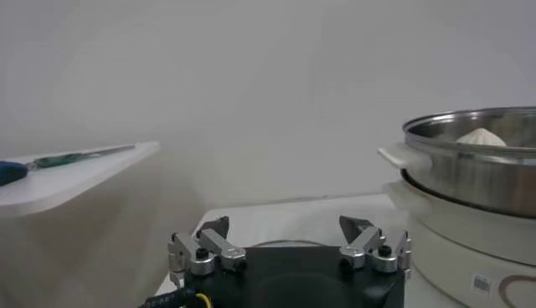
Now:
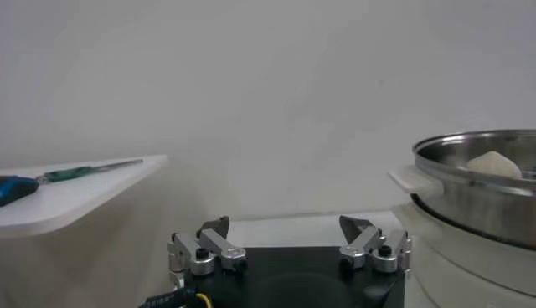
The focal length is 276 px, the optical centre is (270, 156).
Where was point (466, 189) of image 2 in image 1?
[454, 161]
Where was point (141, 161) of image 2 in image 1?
[133, 147]
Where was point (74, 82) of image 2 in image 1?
[62, 69]
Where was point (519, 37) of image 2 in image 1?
[509, 17]
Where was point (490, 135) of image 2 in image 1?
[478, 113]
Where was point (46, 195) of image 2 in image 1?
[35, 180]
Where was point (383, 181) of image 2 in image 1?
[375, 164]
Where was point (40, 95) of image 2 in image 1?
[27, 84]
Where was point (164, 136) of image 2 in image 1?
[156, 123]
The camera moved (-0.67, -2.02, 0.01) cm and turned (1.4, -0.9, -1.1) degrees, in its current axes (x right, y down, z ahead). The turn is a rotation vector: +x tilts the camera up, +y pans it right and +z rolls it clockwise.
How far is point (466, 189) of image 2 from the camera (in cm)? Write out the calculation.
Same point in image 1: (454, 161)
Lens distortion: small
Without the rotation = (454, 161) rotated by (-1.4, 0.9, 1.1) degrees = (460, 171)
Parallax in y = 171 - 189 = -18 px
Pixels from centre = 171 - 156 = 15 px
Depth = (focal length × move down - pixels from centre × move ahead) / parallax = (276 × (-2.02) - 15 × 0.01) / (-18) = (-557.52 - 0.15) / (-18) = -557.67 / (-18) = 31.0 cm
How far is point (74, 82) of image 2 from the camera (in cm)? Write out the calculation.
Same point in image 1: (62, 69)
Lens distortion: small
Without the rotation = (62, 69) rotated by (-1.4, 0.9, 1.1) degrees = (72, 73)
Parallax in y = 73 - 82 = -9 px, too small to triangulate
Depth by eye ≈ 67.4 cm
